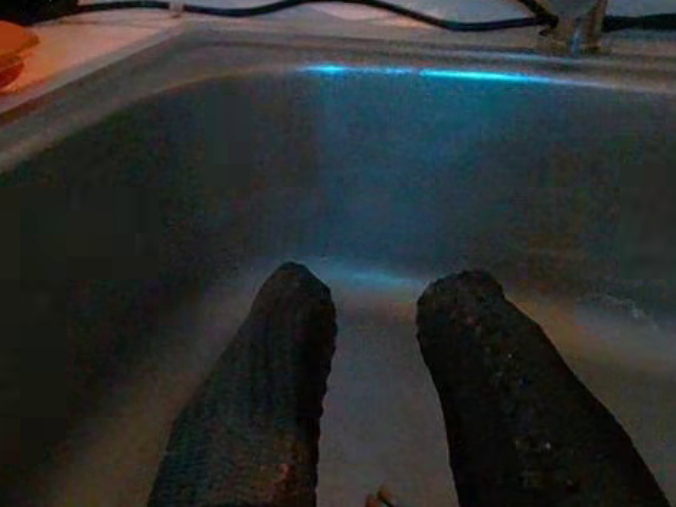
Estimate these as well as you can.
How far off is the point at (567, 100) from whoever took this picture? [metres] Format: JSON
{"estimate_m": 0.314}
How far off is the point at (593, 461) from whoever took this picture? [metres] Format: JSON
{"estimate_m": 0.060}
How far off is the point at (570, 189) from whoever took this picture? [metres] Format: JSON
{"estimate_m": 0.334}
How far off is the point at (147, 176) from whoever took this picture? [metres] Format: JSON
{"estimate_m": 0.314}
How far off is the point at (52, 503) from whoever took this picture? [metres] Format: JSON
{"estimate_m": 0.269}
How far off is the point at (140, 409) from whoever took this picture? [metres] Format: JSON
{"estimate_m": 0.315}
